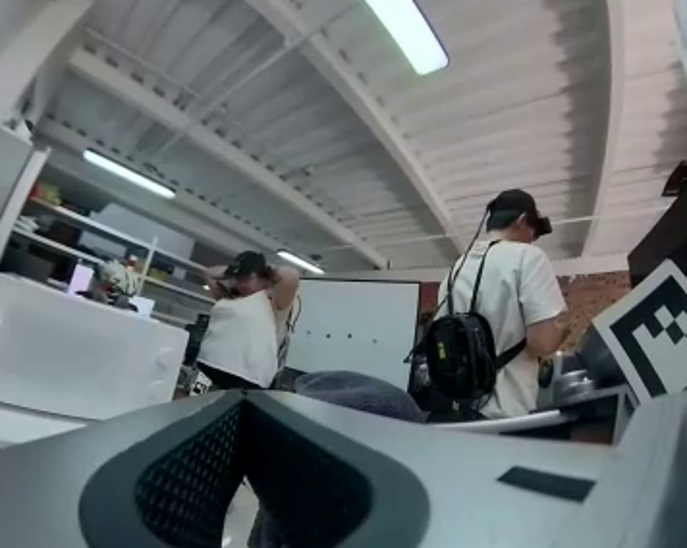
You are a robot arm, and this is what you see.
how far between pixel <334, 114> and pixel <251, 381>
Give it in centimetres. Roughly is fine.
Roughly 217 cm.

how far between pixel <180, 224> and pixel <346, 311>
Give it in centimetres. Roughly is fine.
Roughly 299 cm.

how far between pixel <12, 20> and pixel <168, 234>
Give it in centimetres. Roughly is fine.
Roughly 384 cm.

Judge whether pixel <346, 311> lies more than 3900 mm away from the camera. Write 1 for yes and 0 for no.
0

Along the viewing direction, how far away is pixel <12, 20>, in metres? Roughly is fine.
Looks like 0.50 m.

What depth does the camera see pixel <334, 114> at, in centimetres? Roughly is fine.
The depth is 233 cm.

